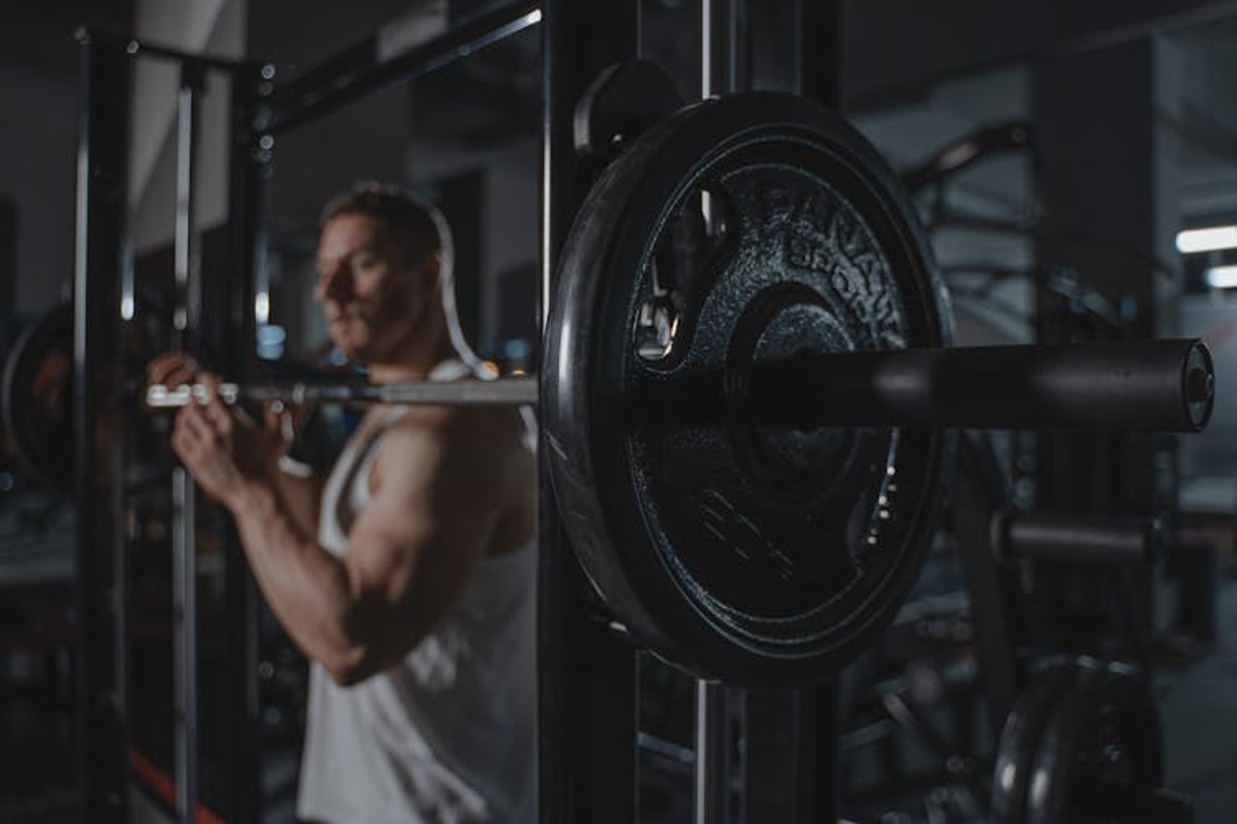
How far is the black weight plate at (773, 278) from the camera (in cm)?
59.3
